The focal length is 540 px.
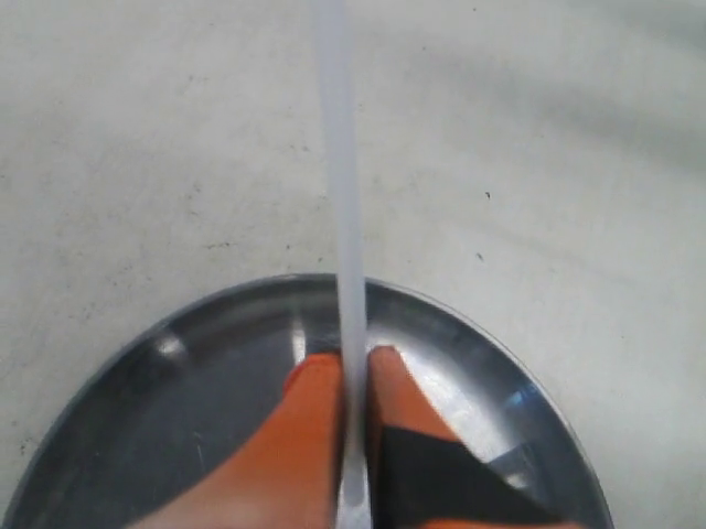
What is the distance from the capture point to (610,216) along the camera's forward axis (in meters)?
0.33

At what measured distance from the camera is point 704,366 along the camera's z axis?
304 millimetres

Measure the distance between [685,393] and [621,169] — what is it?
0.14 m

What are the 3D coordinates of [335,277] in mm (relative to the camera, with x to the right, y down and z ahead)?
(-8, 20, 294)

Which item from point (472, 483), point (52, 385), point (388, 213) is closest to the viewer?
point (472, 483)

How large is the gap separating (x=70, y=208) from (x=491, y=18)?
0.30 meters

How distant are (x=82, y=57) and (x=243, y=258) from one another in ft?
0.56

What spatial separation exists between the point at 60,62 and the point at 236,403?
0.24m

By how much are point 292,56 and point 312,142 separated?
0.07 meters

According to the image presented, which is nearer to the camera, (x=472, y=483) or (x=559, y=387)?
(x=472, y=483)

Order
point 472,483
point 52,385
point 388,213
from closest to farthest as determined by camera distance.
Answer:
point 472,483
point 52,385
point 388,213

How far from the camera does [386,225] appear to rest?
0.32 m

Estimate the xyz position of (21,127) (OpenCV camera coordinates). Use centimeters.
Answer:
(-19.3, -6.6, 32.2)

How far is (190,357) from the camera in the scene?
0.902 ft

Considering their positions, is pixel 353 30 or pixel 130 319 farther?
pixel 353 30

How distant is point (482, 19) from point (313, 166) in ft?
0.56

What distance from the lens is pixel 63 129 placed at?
0.32 meters

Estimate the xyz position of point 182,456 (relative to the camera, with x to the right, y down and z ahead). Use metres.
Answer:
(-0.080, 0.103, 0.261)

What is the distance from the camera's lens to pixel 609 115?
365mm

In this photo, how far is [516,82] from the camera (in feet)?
1.21

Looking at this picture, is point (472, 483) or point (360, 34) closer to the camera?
point (472, 483)

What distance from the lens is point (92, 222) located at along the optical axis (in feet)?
0.99

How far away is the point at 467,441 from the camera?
0.903ft
